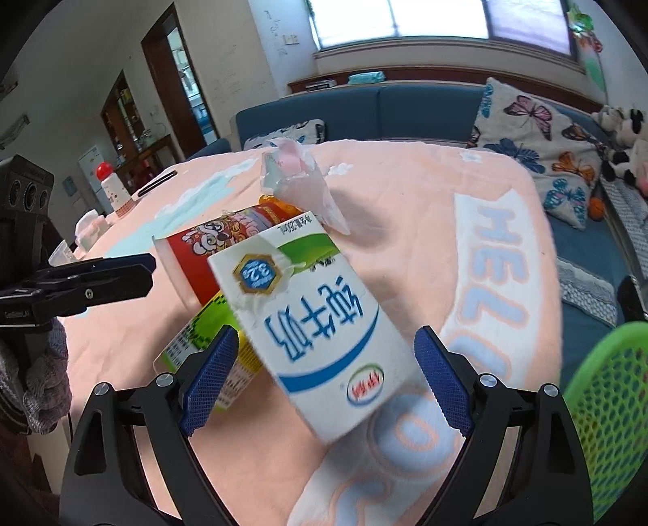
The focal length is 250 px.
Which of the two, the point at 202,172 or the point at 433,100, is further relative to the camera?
the point at 433,100

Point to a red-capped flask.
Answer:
(114, 190)

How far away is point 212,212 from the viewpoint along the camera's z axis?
367 mm

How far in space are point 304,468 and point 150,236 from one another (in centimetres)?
45.6

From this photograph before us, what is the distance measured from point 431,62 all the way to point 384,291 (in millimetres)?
1788

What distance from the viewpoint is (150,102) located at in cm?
191.7

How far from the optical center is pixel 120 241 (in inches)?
16.92

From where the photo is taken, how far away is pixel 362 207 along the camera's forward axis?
0.279 metres

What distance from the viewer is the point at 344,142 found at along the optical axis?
45.7cm

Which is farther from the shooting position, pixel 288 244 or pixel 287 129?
pixel 287 129

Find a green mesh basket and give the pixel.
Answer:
(608,405)

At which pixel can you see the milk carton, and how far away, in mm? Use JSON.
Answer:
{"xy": [316, 316], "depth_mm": 113}

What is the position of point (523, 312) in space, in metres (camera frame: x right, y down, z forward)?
(0.149, 0.039, 0.141)

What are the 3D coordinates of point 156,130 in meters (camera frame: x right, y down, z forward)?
(-2.054, -1.578, 2.193)

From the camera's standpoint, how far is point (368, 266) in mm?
213

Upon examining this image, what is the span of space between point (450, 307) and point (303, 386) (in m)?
0.124

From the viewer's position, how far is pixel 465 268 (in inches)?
7.36

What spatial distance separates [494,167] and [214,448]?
454 mm

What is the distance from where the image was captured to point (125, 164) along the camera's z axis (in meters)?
1.868
